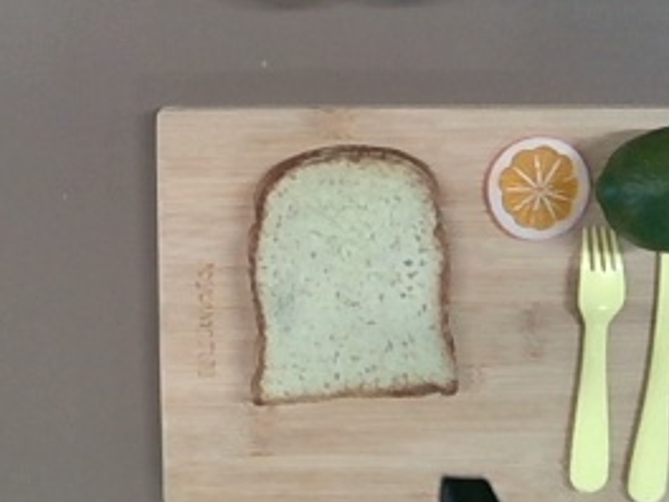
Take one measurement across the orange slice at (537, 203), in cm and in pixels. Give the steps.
Physical size ≈ 5.7 cm
Endpoints: (537, 138), (537, 239)
Apparent size = 239 − 138 = 101 px
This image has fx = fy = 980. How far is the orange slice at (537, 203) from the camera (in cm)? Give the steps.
Distance = focal length × physical size / apparent size = 980 × 5.7 / 101 = 55.3 cm
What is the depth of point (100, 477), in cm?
59.2
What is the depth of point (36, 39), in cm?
55.2
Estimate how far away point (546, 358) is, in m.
0.565
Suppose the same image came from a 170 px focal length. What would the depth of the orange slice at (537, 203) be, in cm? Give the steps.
Distance = focal length × physical size / apparent size = 170 × 5.7 / 101 = 9.6 cm
